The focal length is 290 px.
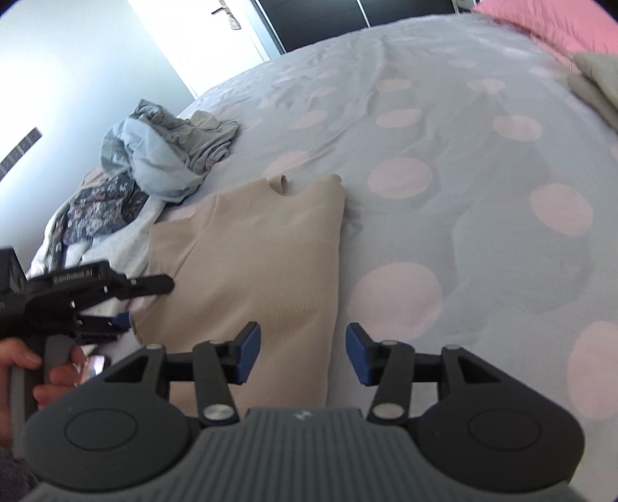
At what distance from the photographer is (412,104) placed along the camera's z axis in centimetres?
38.6

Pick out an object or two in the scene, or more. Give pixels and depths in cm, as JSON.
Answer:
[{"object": "folded beige sweater", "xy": [262, 254], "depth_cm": 23.7}, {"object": "bed", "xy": [443, 115], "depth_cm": 33.7}]

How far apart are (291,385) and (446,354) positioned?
0.12m

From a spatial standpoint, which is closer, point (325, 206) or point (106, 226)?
point (325, 206)

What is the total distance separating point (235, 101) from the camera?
821 mm

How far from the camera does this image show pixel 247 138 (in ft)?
1.76

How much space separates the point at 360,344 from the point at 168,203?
49.9cm

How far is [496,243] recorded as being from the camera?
0.657 ft

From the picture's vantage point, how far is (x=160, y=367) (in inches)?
2.80

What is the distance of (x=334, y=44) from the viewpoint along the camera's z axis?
94.9cm

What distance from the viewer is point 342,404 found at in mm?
176

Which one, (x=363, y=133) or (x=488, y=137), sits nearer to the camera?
(x=488, y=137)

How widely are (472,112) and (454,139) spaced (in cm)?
8.5

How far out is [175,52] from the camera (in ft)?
6.41

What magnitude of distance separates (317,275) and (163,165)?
1.219ft

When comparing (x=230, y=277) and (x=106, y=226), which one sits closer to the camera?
(x=230, y=277)

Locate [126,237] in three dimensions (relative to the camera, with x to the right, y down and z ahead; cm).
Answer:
(-29.9, -3.8, 41.2)

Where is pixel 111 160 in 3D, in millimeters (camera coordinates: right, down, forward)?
(-384, -199, 449)
